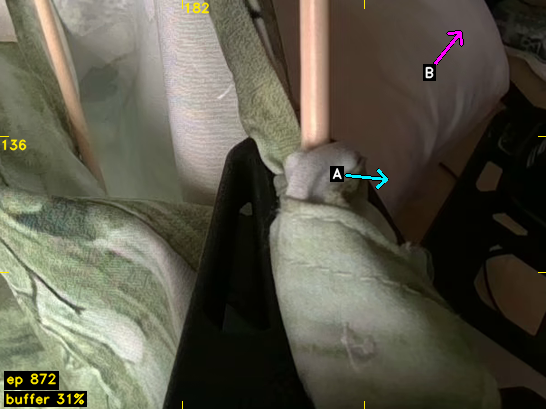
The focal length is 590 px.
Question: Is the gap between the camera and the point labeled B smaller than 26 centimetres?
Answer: No.

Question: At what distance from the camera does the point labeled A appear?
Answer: Roughly 50.0 centimetres from the viewpoint.

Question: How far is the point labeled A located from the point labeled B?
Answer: roughly 16.7 centimetres

